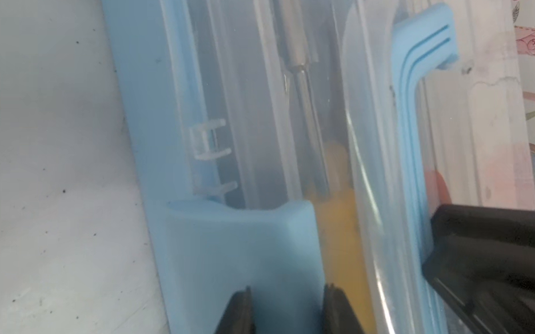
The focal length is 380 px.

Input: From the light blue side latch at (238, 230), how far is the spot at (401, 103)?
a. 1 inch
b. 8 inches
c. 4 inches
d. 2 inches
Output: d
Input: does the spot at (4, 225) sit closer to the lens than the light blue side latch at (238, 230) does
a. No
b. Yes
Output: a
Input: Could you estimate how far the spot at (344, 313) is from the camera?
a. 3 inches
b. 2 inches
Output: a
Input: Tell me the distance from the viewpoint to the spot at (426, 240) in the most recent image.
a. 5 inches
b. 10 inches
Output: a
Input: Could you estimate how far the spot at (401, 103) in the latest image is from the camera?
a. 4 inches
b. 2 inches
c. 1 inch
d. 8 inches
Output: a
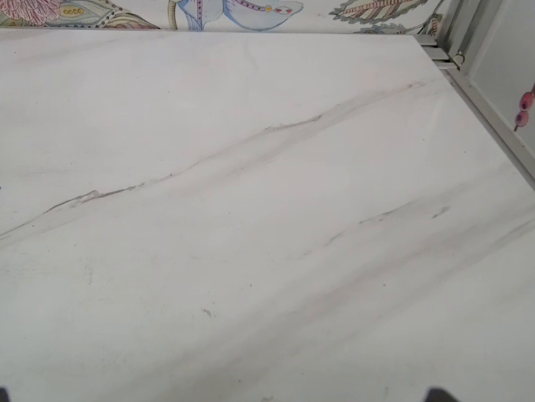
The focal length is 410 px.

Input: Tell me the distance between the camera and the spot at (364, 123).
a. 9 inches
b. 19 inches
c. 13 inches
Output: c
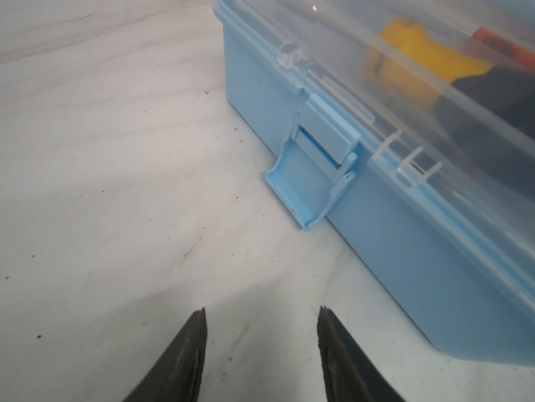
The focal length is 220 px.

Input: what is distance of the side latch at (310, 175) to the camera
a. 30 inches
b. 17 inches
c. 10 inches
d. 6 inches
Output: d
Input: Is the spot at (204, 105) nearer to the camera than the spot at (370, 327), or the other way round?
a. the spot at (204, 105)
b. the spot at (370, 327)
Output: b
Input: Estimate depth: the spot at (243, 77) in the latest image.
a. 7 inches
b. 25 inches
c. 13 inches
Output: a
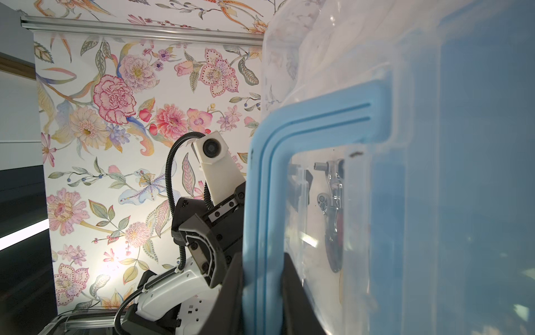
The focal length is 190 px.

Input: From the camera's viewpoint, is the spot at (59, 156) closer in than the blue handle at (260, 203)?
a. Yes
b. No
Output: b
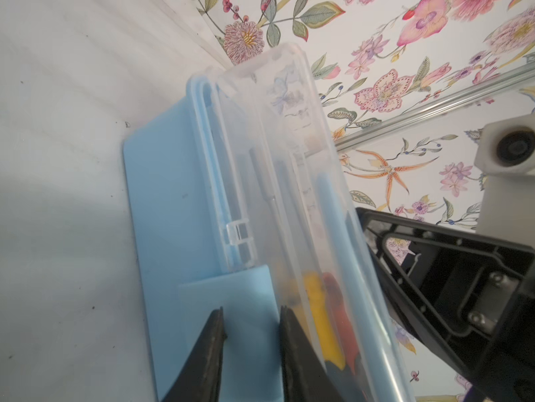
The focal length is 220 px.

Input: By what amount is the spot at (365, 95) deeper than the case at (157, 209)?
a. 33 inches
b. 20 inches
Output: b
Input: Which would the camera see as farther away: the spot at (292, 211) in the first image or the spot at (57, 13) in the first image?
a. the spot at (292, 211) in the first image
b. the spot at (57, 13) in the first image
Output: b
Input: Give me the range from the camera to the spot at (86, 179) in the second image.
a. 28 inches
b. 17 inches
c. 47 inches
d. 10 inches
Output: d
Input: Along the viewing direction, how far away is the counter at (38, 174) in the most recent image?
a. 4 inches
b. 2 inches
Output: a
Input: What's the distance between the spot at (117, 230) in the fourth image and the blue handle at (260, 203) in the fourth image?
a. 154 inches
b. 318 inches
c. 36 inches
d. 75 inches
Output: c
